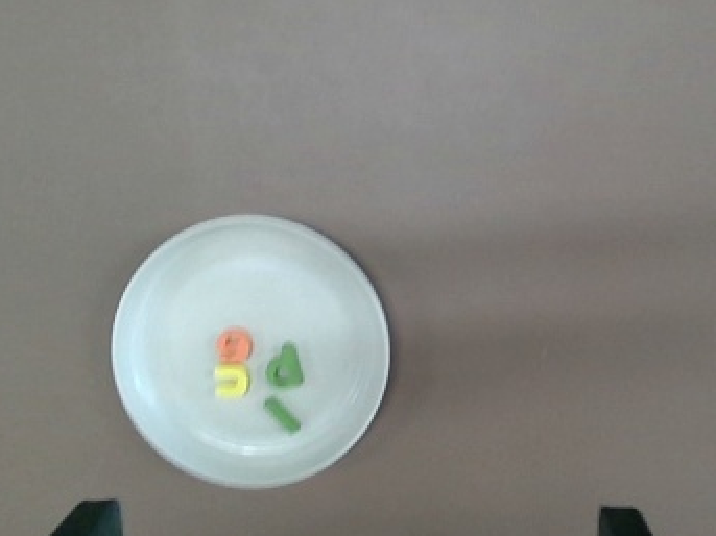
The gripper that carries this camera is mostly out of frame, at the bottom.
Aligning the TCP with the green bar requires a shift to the left.
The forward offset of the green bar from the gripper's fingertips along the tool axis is 16.6 inches.
